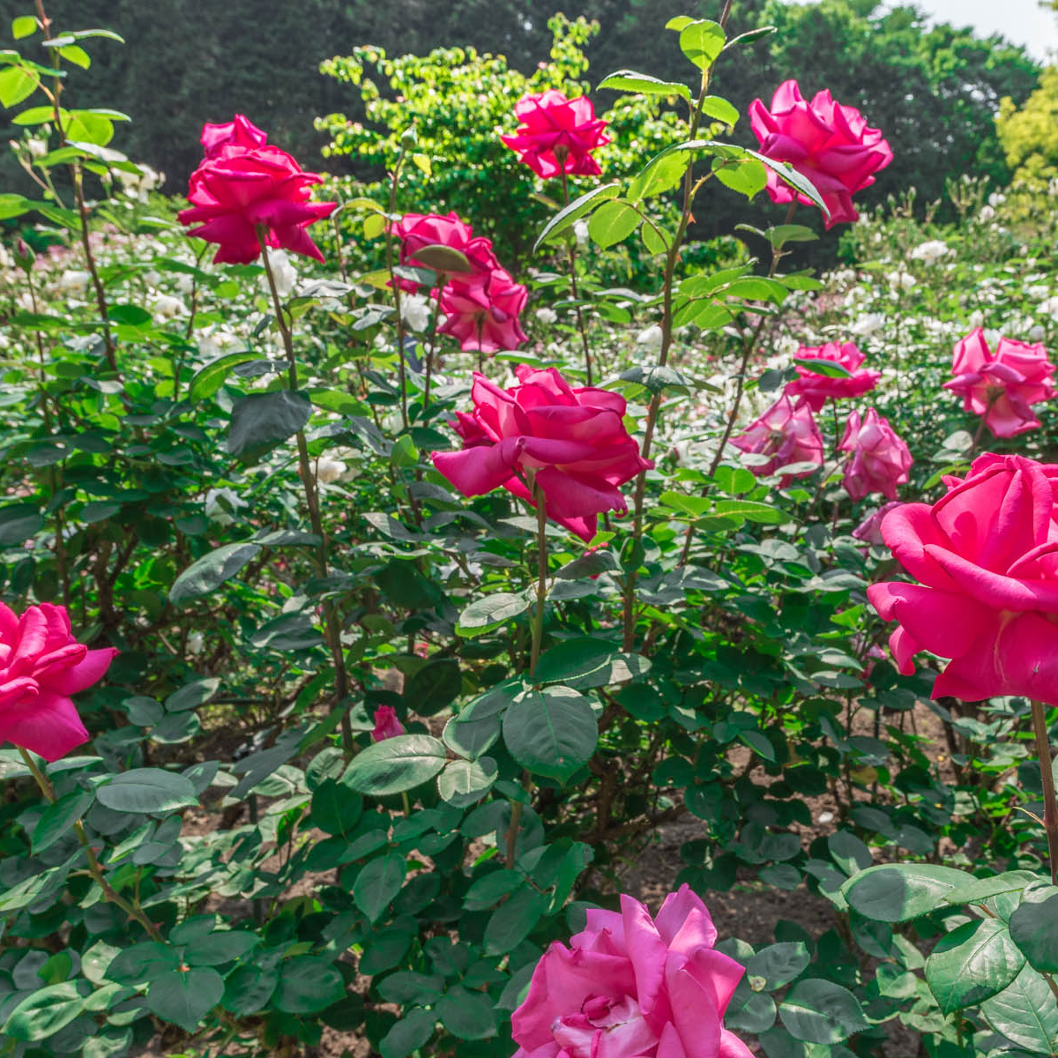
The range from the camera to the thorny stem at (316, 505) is 56 centimeters.
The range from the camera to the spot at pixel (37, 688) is 42 centimeters.
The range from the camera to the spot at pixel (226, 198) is 53 centimeters.
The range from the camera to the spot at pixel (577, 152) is 69 centimeters.
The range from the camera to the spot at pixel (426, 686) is 55 centimeters.
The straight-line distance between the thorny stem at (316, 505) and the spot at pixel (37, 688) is 18 centimeters.
